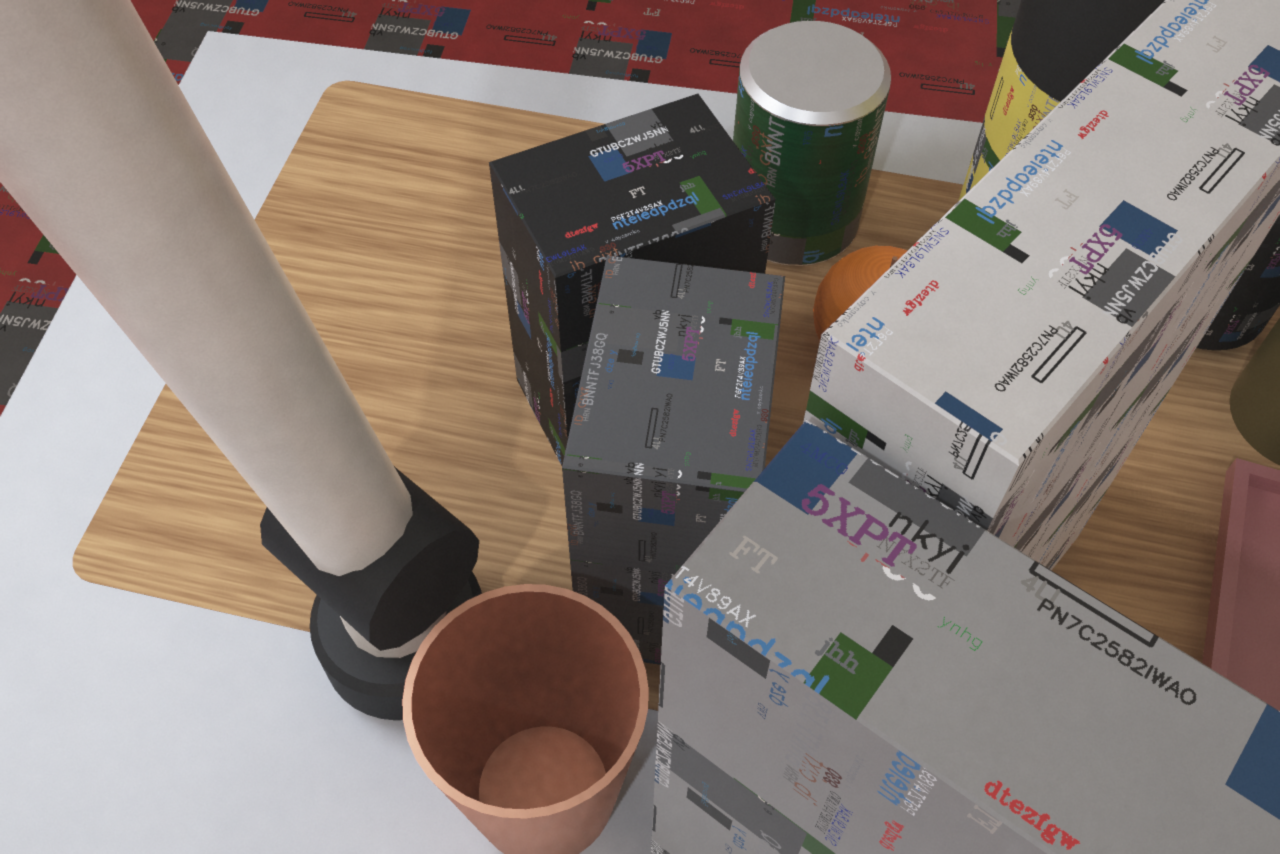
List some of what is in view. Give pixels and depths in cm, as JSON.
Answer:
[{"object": "box", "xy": [1069, 282], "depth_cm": 29.0}, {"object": "can", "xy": [811, 132], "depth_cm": 59.9}]

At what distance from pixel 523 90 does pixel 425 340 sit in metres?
0.195

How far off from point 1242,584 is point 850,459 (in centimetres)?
37.2

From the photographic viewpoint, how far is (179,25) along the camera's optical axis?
1.828m

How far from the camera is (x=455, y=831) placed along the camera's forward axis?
51.7cm

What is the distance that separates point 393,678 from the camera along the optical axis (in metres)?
0.516

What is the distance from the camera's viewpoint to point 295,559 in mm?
466

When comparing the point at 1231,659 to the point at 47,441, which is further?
the point at 47,441

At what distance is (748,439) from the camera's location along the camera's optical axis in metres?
0.433

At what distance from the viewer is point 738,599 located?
0.271 meters

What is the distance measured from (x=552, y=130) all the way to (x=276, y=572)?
314 mm

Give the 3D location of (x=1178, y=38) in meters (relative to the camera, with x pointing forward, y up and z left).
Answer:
(0.337, 0.104, -0.144)

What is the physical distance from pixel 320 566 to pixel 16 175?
0.222 metres

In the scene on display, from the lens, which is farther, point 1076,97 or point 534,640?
point 534,640

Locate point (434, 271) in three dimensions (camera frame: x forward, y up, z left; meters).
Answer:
(0.681, 0.084, 0.112)

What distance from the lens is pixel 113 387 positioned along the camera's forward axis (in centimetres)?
63.8

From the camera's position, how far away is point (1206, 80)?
1.075 ft
